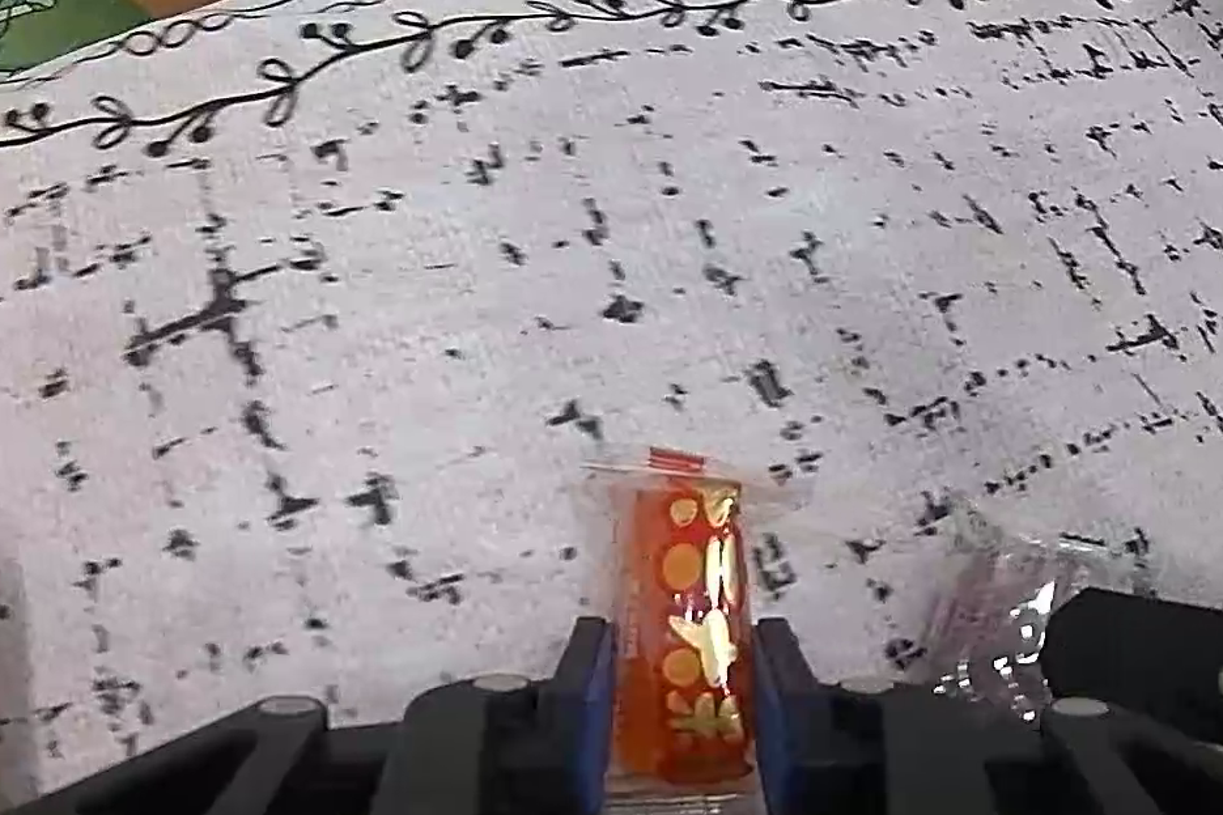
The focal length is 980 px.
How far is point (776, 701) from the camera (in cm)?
11.3
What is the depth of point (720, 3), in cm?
25.4
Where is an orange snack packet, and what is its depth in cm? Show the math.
Pixel: (683, 679)
Endpoints: (621, 615), (746, 618)
Size in pixels = sqrt((746 - 621)^2 + (618 - 615)^2) = 125 px
Actual size ≈ 1.9 cm
Depth = focal length * actual size / size in pixels = 980 * 1.9 / 125 = 14.9 cm
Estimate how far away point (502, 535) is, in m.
0.18
